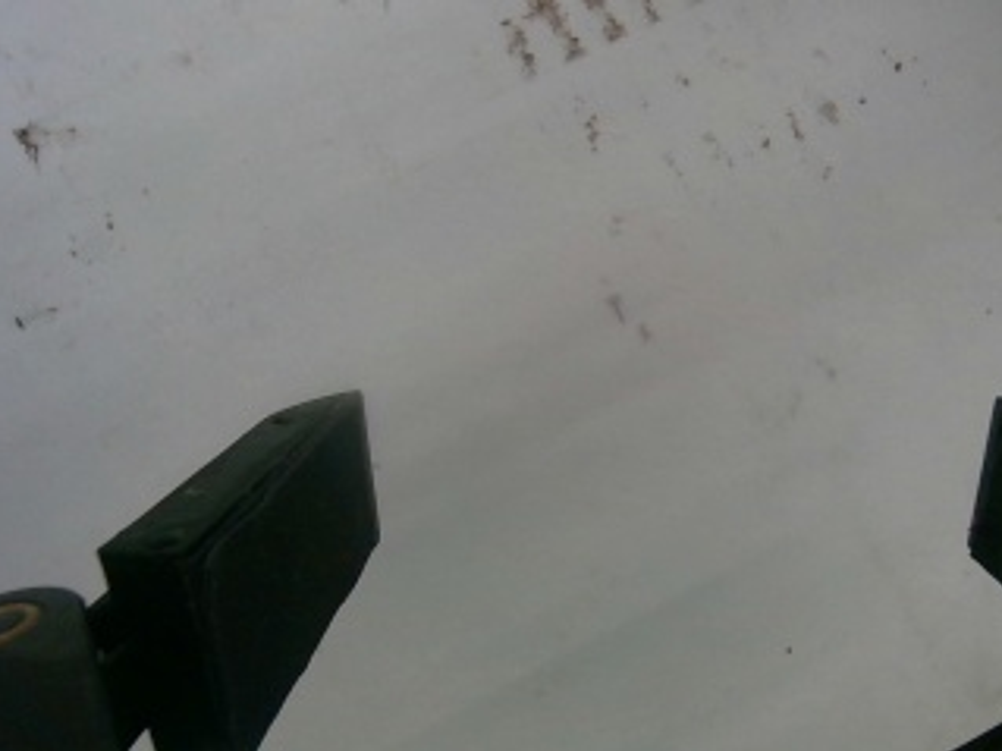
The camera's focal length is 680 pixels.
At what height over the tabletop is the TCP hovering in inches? About 3 inches.
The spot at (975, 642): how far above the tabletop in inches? About 0 inches.
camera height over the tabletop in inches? About 7 inches.
